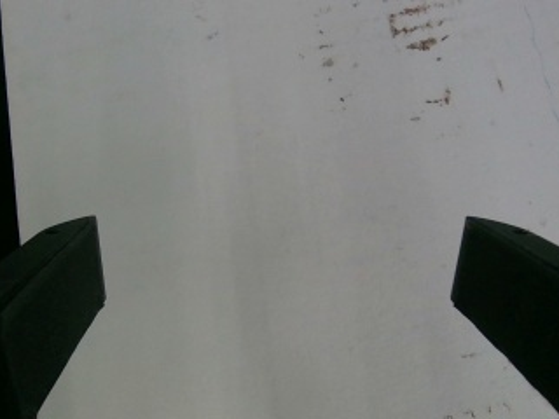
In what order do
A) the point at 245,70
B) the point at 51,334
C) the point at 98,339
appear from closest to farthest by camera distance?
the point at 51,334 < the point at 98,339 < the point at 245,70

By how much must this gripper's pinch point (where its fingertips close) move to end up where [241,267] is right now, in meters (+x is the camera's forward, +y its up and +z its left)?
(0.088, -0.025, 0.018)

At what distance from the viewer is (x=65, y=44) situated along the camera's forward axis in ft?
0.691

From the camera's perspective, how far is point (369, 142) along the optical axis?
21.3 cm

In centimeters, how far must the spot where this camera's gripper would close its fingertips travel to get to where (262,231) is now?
9.1

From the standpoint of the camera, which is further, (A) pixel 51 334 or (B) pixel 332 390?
(B) pixel 332 390

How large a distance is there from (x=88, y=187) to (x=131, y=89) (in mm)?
61

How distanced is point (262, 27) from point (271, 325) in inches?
6.58

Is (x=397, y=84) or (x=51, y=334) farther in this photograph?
(x=397, y=84)

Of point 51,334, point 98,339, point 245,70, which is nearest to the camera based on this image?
point 51,334

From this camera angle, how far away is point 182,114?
20.9 centimetres

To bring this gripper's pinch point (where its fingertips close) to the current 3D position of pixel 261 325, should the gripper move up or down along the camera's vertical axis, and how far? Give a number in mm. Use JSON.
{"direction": "down", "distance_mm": 54}

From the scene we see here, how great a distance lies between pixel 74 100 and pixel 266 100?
0.110 m

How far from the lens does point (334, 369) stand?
19.6 cm

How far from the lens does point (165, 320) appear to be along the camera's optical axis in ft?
0.638

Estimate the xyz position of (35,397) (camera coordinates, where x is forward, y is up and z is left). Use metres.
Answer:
(0.063, -0.034, 0.043)

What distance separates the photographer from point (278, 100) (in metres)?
0.213

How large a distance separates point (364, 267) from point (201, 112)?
122mm

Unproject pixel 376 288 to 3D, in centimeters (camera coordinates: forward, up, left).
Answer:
(20.3, -4.1, -5.0)

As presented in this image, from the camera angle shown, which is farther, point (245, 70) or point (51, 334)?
point (245, 70)

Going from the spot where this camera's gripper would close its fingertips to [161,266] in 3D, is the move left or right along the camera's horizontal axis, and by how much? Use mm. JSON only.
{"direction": "left", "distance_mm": 61}

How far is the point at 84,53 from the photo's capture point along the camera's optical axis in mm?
211

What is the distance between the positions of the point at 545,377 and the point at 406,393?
0.133 m

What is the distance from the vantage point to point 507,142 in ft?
0.716

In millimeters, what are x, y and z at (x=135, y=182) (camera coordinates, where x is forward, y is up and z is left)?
(203, 15, 80)

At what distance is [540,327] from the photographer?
3.09 inches

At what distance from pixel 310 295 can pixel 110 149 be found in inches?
5.33
